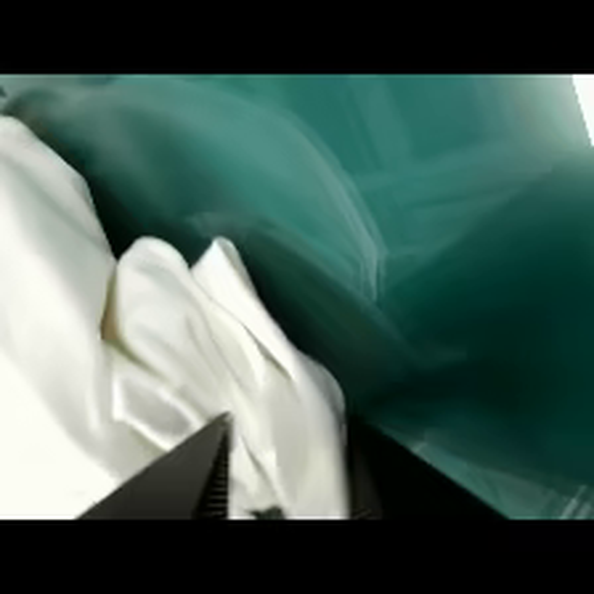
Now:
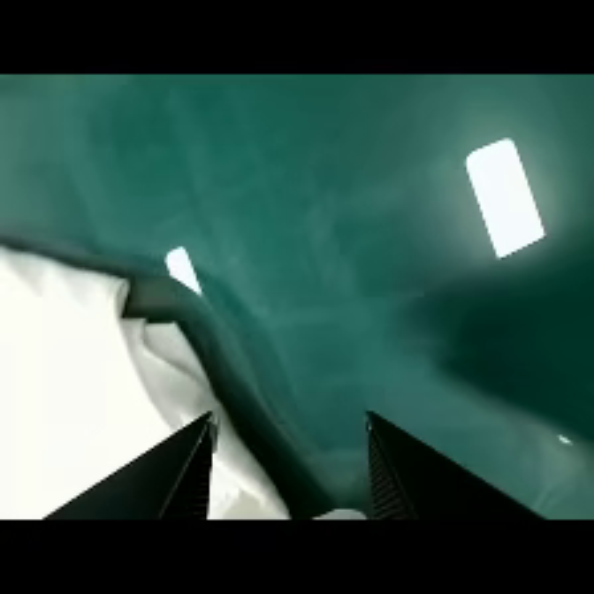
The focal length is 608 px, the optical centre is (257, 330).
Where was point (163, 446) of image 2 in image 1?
on the gripper
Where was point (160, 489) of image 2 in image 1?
on the gripper
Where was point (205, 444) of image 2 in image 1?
on the gripper
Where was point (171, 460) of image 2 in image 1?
on the gripper
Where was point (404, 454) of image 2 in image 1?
on the gripper
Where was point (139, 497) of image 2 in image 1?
on the gripper
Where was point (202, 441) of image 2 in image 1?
on the gripper
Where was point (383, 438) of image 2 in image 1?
on the gripper
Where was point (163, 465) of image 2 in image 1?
on the gripper
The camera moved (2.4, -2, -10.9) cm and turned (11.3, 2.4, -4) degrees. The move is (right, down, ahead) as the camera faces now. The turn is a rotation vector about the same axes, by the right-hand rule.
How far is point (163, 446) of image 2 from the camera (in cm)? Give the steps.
Match in image 1: it moves with the camera, so can't triangulate
Depth ≈ 14.3 cm
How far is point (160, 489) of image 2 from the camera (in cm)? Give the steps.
Match in image 1: it moves with the camera, so can't triangulate
Depth ≈ 12.3 cm
